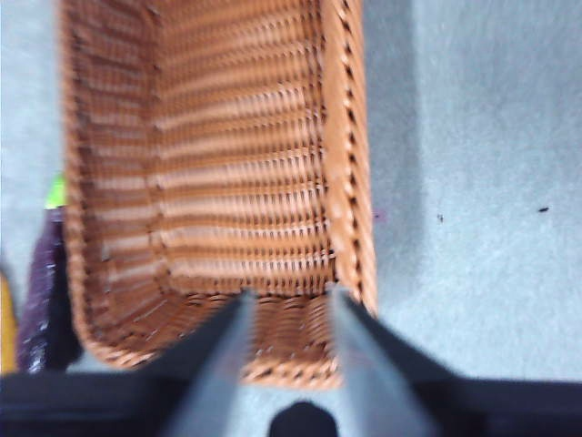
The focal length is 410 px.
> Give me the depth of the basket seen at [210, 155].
28.3cm
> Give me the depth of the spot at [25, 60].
35.1cm
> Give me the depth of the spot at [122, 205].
27.4cm
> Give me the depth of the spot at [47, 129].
34.3cm
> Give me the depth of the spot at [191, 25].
28.5cm
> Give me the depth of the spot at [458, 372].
24.6cm
